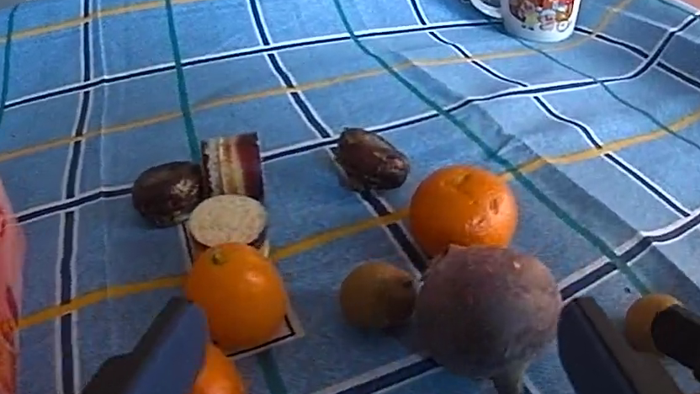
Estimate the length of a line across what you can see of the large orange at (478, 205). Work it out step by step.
True span ~ 4.7 cm
Edge pixels: (409, 216), (517, 199)
Span in pixels = sqrt((517 - 409)**2 + (216 - 199)**2) = 109 px
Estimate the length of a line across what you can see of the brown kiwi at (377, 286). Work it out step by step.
True span ~ 2.6 cm
Edge pixels: (376, 330), (378, 260)
Span in pixels = sqrt((378 - 376)**2 + (330 - 260)**2) = 70 px
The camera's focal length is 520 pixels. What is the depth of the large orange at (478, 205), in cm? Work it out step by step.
Depth = focal length * true span / span in pixels = 520 * 4.7 / 109 = 22.4 cm
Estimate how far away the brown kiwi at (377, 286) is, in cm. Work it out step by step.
Depth = focal length * true span / span in pixels = 520 * 2.6 / 70 = 19.3 cm
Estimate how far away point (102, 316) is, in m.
0.183
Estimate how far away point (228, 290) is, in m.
0.166
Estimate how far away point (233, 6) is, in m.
0.440
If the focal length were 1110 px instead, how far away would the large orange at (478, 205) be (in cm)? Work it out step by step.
Depth = focal length * true span / span in pixels = 1110 * 4.7 / 109 = 47.9 cm
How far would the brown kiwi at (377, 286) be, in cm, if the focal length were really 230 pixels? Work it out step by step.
Depth = focal length * true span / span in pixels = 230 * 2.6 / 70 = 8.5 cm
